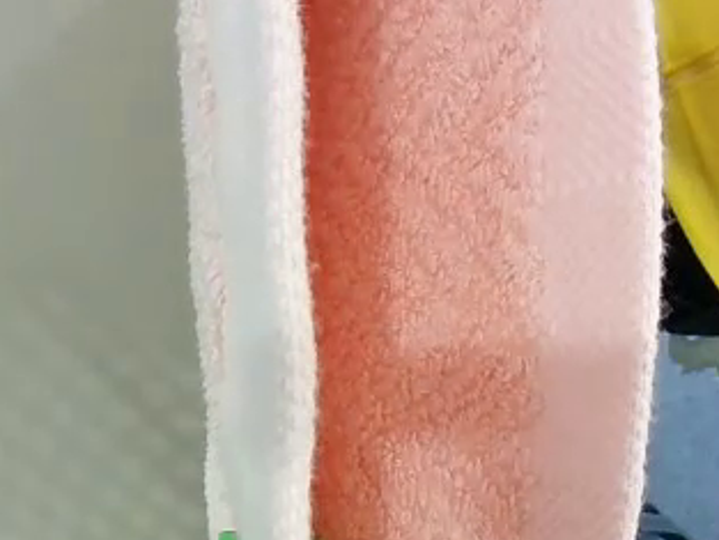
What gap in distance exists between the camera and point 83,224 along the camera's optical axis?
0.447m

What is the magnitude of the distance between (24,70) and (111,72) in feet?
0.164

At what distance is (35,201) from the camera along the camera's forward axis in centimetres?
43.9

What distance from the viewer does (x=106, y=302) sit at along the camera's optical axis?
45.2 centimetres

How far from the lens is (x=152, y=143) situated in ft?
1.496

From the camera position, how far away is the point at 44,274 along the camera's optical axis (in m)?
0.442

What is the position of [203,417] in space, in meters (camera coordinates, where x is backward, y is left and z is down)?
(-0.469, 0.090, 0.084)

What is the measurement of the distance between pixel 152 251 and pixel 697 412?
146.0cm

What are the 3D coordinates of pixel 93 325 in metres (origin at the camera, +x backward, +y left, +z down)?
(-0.451, 0.149, 0.030)

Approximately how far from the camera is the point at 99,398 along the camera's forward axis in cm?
45.3

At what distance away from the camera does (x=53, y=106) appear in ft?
1.444

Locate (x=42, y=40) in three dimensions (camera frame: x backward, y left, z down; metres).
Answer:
(-0.437, 0.174, -0.134)

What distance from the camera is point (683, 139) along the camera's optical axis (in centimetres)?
53.8

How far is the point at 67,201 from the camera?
0.444 metres
